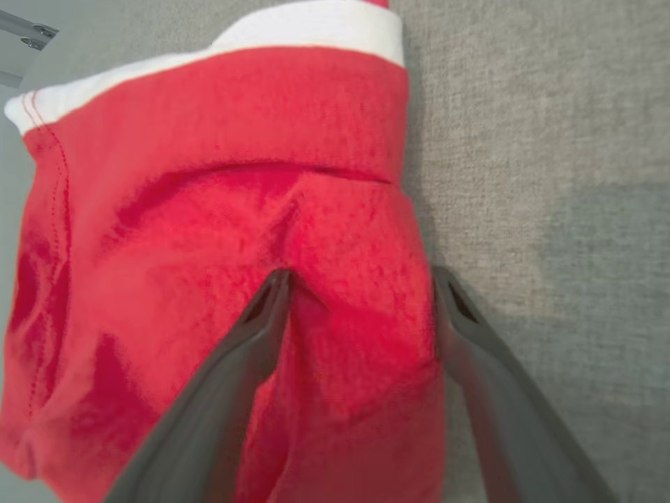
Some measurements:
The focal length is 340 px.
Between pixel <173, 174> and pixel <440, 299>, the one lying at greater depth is pixel <173, 174>.
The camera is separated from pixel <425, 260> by 9.6 centimeters.
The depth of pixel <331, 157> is 9.8 centimeters.
